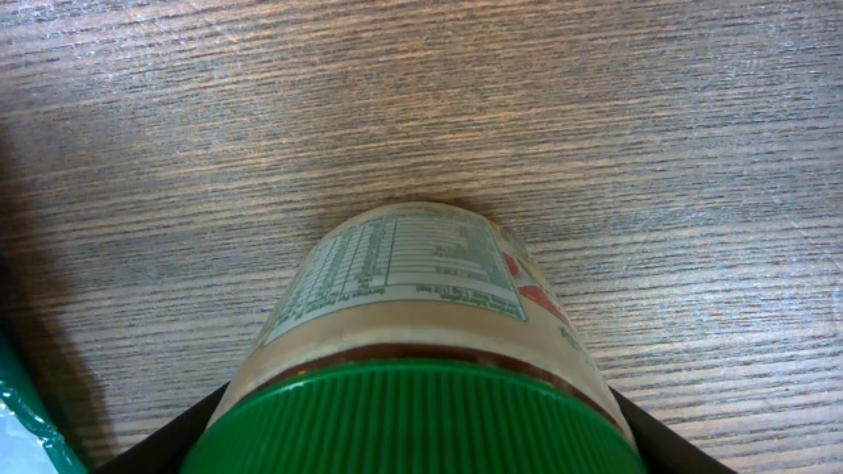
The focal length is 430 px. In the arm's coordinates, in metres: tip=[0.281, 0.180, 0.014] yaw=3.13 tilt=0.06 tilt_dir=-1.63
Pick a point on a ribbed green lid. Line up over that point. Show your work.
Ribbed green lid: pixel (431, 416)
Spot straight below the gripper: (416, 325)
Error right in the image ≈ 0.002 m
Error up in the image ≈ 0.031 m (as if seen from straight overhead; perspective puts the point's pixel below the landing spot)
Image right, in the arm's axes = (cos(yaw), sin(yaw)) = (cos(3.13), sin(3.13)) = (-1.000, 0.012)
Image up, in the arm's axes = (-sin(yaw), cos(yaw)) = (-0.012, -1.000)
Move = error right * image right + error up * image up = 0.002 * (-1.000, 0.012) + 0.031 * (-0.012, -1.000) = (-0.002, -0.031) m
New position = tip + move = (0.281, 0.180) + (-0.002, -0.031) = (0.279, 0.149) m
Length of the move = sqrt((-0.002)^2 + (-0.031)^2) = 0.031 m
Lined up before moving (within 0.02 m)? 0.031 >= 0.02, so no
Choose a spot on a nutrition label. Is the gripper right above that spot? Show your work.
Nutrition label: pixel (408, 257)
Spot straight below the gripper: (416, 325)
Error right in the image ≈ -0.001 m
Error up in the image ≈ 0.036 m
Image right, in the arm's axes = (cos(yaw), sin(yaw)) = (cos(3.13), sin(3.13)) = (-1.000, 0.012)
Image up, in the arm's axes = (-sin(yaw), cos(yaw)) = (-0.012, -1.000)
Move = error right * image right + error up * image up = -0.001 * (-1.000, 0.012) + 0.036 * (-0.012, -1.000) = (0.001, -0.036) m
New position = tip + move = (0.281, 0.180) + (0.001, -0.036) = (0.282, 0.144) m
Length of the move = sqrt(0.001^2 + (-0.036)^2) = 0.036 m
Lined up (within 0.02 m)? 0.036 >= 0.02, so no
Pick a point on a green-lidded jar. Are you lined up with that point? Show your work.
Green-lidded jar: pixel (416, 370)
Spot straight below the gripper: (416, 325)
Error right in the image ≈ 0.000 m
Error up in the image ≈ 0.032 m (as if seen from straight overhead; perspective puts the point's pixel below the landing spot)
Image right, in the arm's axes = (cos(yaw), sin(yaw)) = (cos(3.13), sin(3.13)) = (-1.000, 0.012)
Image up, in the arm's axes = (-sin(yaw), cos(yaw)) = (-0.012, -1.000)
Move = error right * image right + error up * image up = 0.000 * (-1.000, 0.012) + 0.032 * (-0.012, -1.000) = (0.000, -0.032) m
New position = tip + move = (0.281, 0.180) + (0.000, -0.032) = (0.281, 0.148) m
Length of the move = sqrt(0.000^2 + (-0.032)^2) = 0.032 m
Lined up (within 0.02 m)? 0.032 >= 0.02, so no
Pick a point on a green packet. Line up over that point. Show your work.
Green packet: pixel (36, 453)
Spot straight below the gripper: (416, 325)
Error right in the image ≈ -0.113 m
Error up in the image ≈ -0.039 m
Image right, in the arm's axes = (cos(yaw), sin(yaw)) = (cos(3.13), sin(3.13)) = (-1.000, 0.012)
Image up, in the arm's axes = (-sin(yaw), cos(yaw)) = (-0.012, -1.000)
Move = error right * image right + error up * image up = -0.113 * (-1.000, 0.012) + (-0.039) * (-0.012, -1.000) = (0.113, 0.038) m
New position = tip + move = (0.281, 0.180) + (0.113, 0.038) = (0.394, 0.218) m
Length of the move = sqrt(0.113^2 + 0.038^2) = 0.119 m
Lined up before moving (within 0.02 m)? 0.119 >= 0.02, so no
